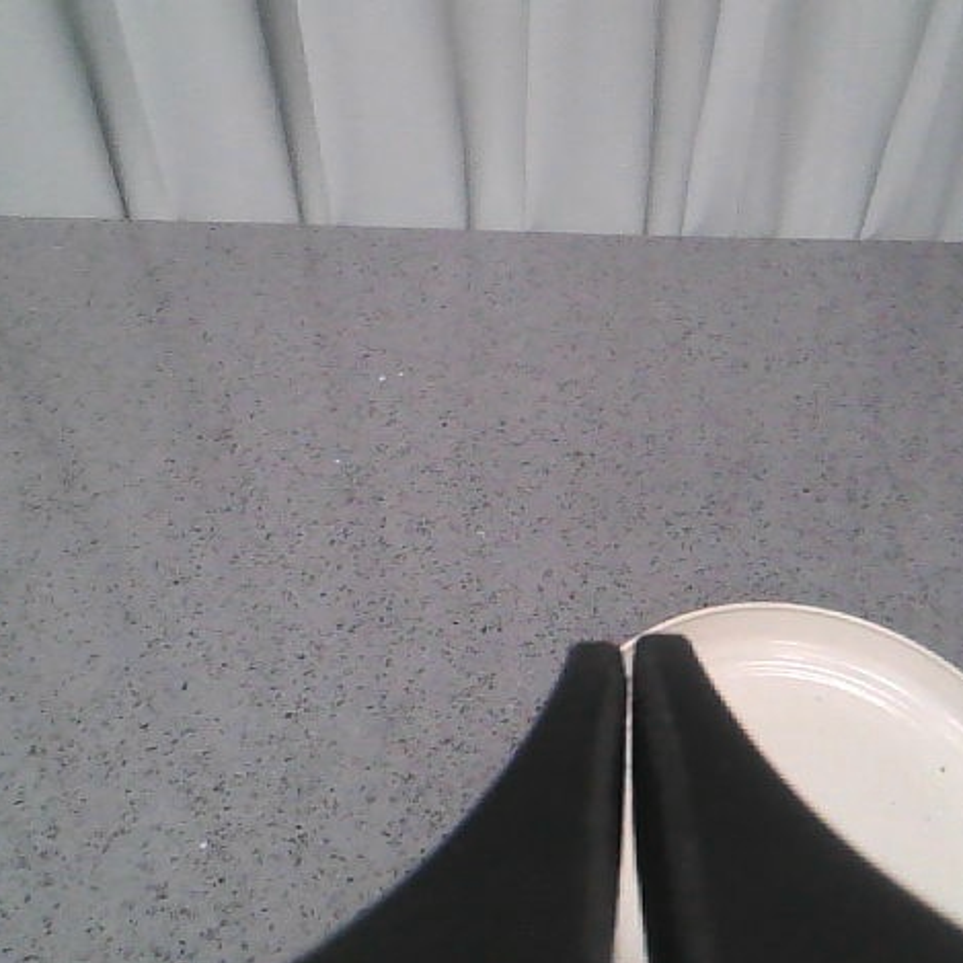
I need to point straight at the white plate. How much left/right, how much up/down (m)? Move 0.115 meters right and 0.197 meters down.
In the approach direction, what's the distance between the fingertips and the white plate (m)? Approximately 0.233 meters.
